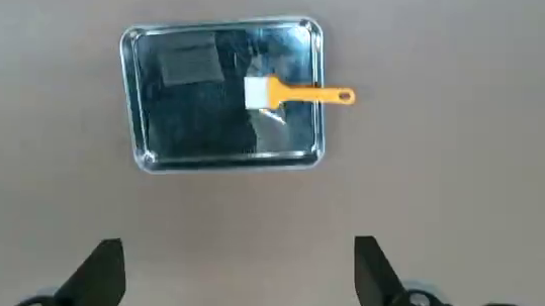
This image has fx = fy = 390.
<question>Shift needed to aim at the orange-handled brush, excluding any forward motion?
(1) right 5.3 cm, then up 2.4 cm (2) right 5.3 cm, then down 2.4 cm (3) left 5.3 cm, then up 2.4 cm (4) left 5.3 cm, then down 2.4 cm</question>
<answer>(1)</answer>
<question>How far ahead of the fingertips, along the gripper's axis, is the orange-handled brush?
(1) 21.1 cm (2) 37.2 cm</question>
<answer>(2)</answer>
